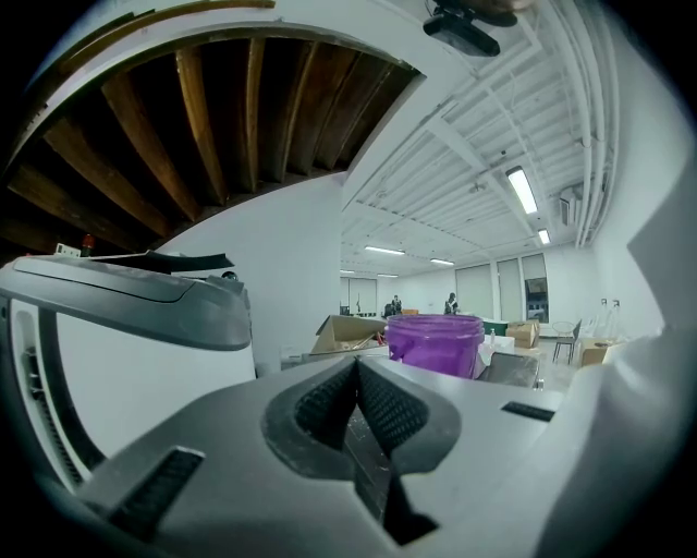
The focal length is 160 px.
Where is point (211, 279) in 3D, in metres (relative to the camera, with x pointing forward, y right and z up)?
(0.270, -0.277, -0.004)

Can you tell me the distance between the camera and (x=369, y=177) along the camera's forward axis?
64.35 inches

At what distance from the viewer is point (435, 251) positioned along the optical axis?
14.302ft

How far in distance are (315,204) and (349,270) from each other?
3277 mm

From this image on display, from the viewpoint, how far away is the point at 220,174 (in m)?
0.871

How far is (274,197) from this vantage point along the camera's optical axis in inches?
52.87

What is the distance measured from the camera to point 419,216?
285.1 centimetres

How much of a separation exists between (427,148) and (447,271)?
4.579m

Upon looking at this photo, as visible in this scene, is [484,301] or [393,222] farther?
[484,301]

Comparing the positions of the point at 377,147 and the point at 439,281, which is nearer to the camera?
the point at 377,147

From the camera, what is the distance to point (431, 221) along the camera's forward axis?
2993 millimetres

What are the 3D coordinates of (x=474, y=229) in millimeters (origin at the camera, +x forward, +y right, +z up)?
(3028, 2690, 1052)

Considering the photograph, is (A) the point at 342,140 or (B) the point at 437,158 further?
(B) the point at 437,158

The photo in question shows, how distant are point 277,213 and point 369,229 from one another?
7.571 feet

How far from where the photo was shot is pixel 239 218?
118.6cm

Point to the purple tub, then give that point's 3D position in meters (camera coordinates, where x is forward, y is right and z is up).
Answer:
(433,344), at (0.191, 0.107, -0.088)

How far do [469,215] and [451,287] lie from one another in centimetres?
304.6

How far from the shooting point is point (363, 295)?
5.261 m
